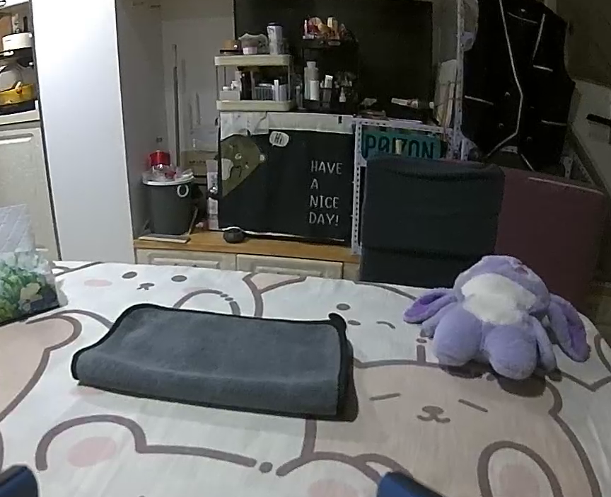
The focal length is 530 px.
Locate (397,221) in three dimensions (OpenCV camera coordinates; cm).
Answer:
(24.8, -7.6, 141.8)

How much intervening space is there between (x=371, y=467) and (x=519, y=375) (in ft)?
0.729

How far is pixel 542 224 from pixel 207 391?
1805 millimetres

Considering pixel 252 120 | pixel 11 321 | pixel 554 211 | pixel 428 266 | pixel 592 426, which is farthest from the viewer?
pixel 252 120

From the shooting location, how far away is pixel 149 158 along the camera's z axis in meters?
2.537

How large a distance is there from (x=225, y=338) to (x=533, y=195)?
1.666 metres

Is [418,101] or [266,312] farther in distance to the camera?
[418,101]

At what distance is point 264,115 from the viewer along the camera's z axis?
2.313m

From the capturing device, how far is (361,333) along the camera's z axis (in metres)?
0.690

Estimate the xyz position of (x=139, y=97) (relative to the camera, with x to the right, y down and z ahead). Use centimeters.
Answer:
(-76.7, -75.8, 240.6)

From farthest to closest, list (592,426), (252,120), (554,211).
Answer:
(252,120) > (554,211) > (592,426)

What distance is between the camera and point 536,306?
2.142 feet

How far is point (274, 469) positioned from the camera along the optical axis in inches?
17.44

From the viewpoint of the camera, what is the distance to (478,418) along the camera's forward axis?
0.528 m

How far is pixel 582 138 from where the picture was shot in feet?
6.716

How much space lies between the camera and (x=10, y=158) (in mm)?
2396

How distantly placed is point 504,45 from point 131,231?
6.217 feet

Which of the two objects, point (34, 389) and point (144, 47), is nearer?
point (34, 389)

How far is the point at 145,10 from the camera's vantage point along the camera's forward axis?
2356 mm

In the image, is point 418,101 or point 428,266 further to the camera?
point 418,101

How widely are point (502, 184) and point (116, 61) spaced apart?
1.694m

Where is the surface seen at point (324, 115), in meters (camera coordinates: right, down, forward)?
(0.098, -0.584, 2.262)

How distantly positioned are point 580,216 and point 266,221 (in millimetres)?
1403
